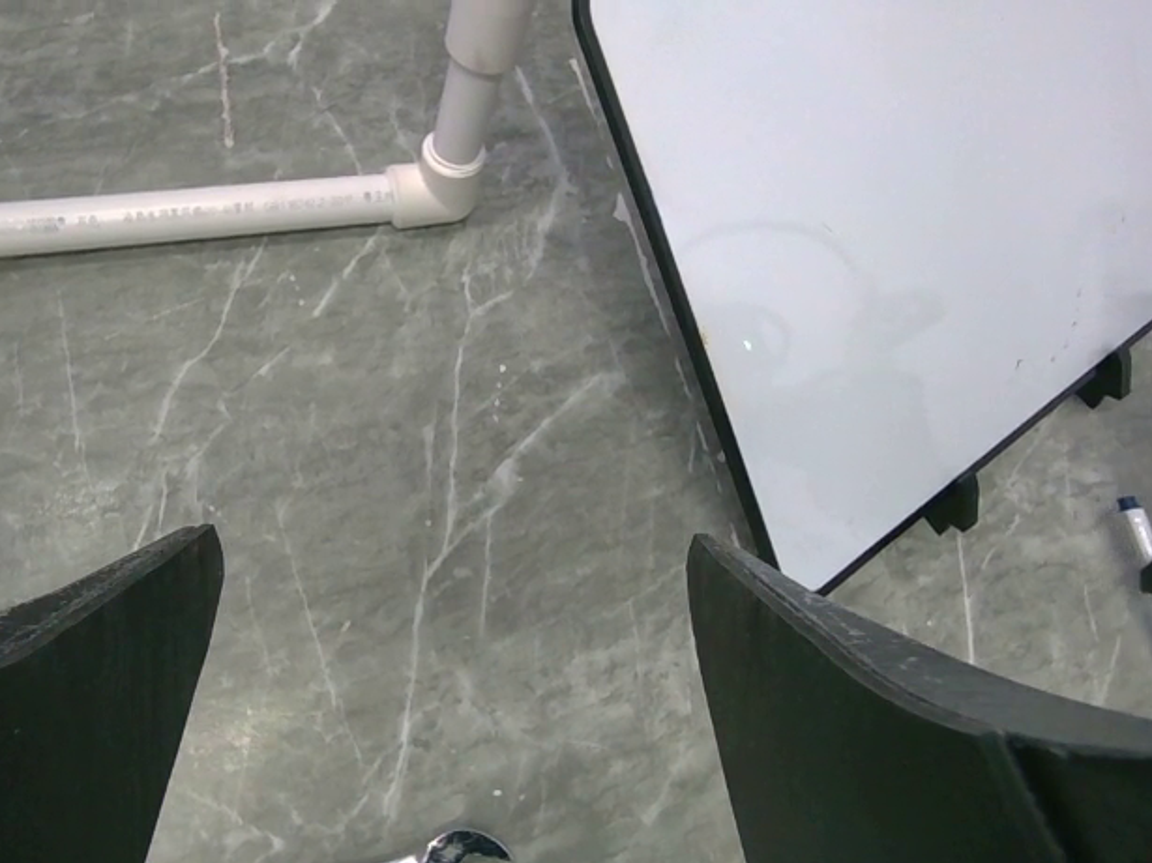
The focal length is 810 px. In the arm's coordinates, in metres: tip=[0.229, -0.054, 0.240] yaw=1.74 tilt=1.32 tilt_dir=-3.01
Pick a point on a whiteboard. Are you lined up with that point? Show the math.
Whiteboard: pixel (920, 167)
Spot straight below the gripper: (376, 709)
Error right in the image: about 0.235 m
Error up in the image: about 0.244 m
Image right, in the arm's axes = (cos(yaw), sin(yaw)) = (cos(1.74), sin(1.74)) = (-0.168, 0.986)
Image up, in the arm's axes = (-sin(yaw), cos(yaw)) = (-0.986, -0.168)
Move = error right * image right + error up * image up = 0.235 * (-0.168, 0.986) + 0.244 * (-0.986, -0.168) = (-0.280, 0.191) m
Target = tip + move = (0.229, -0.054) + (-0.280, 0.191) = (-0.051, 0.137) m
Length of the move = sqrt((-0.280)^2 + 0.191^2) = 0.339 m
Lined up (within 0.02 m)? 0.339 >= 0.02, so no
